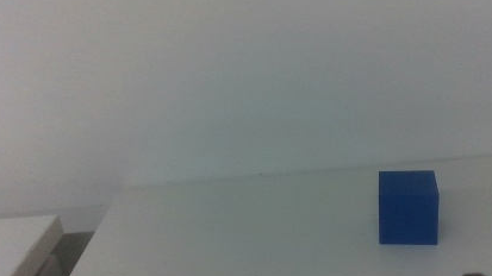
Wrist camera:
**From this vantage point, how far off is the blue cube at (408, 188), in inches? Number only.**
18.8

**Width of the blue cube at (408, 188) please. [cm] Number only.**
4.9

